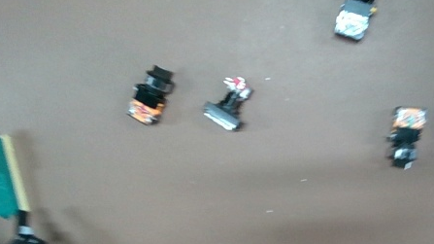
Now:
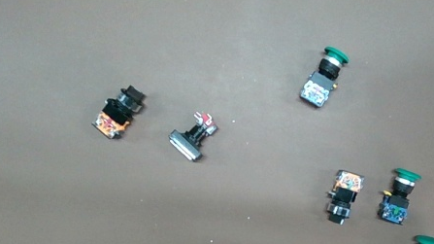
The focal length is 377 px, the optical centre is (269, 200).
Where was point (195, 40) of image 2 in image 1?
out of view
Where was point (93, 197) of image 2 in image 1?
[146, 187]
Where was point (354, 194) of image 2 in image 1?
[418, 132]
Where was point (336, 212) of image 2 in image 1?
[400, 156]
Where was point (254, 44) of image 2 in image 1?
out of view
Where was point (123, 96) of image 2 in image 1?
[151, 78]
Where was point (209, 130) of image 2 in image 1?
[243, 94]
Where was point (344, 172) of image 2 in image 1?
[402, 109]
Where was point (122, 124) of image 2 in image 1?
[155, 108]
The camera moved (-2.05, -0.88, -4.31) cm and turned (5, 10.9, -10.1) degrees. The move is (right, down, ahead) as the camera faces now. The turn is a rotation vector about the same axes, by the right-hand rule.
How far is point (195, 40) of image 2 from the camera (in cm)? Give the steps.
Match in image 1: out of view, so can't triangulate
Depth ≈ 52.7 cm
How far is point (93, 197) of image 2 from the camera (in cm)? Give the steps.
Match in image 1: (146, 187)
Lens distortion: small
With the camera's turn undone = (146, 187) rotated by (-5, -10.9, 10.1) degrees = (63, 190)
Disparity in x = 63 − 93 = -30 px
Pixels from centre = 63 − 269 = -206 px
Depth = (focal length × move right − pixels from centre × move ahead) / disparity = (377 × (-2.05) − (-206) × (-4.31)) / (-30) = (-772.85 − 887.86) / (-30) = -1660.71 / (-30) = 55.4 cm
